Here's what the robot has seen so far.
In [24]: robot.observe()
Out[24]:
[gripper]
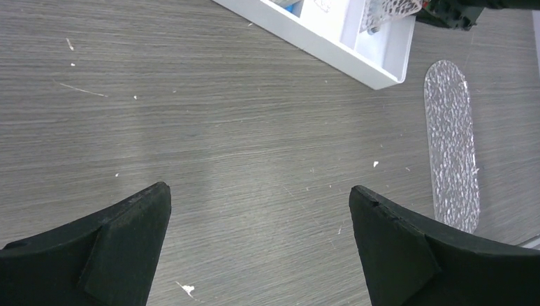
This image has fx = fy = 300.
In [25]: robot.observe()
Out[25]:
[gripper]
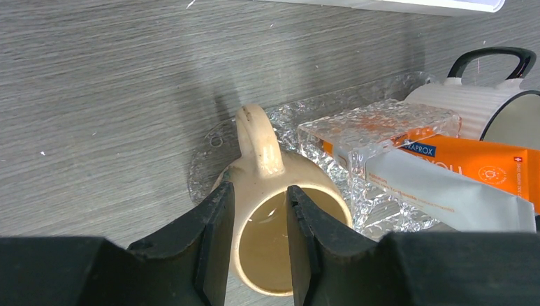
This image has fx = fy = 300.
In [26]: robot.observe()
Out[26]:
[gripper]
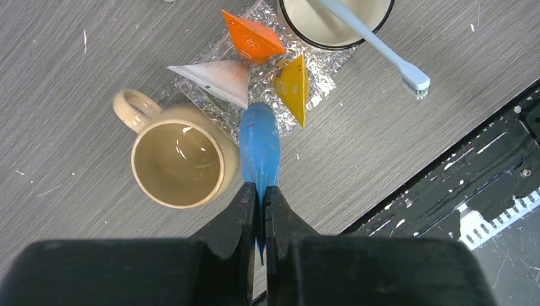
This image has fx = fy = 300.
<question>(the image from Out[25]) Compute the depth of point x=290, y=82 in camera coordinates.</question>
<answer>26.6 cm</answer>
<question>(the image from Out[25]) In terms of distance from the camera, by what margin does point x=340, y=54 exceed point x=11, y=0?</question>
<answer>9.4 cm</answer>
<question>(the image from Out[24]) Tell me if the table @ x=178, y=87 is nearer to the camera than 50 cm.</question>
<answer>yep</answer>
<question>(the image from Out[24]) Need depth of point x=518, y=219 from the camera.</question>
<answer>58.1 cm</answer>
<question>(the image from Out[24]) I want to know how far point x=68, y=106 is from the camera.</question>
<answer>25.1 cm</answer>
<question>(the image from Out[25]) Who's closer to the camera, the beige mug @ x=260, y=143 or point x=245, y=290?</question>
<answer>the beige mug @ x=260, y=143</answer>
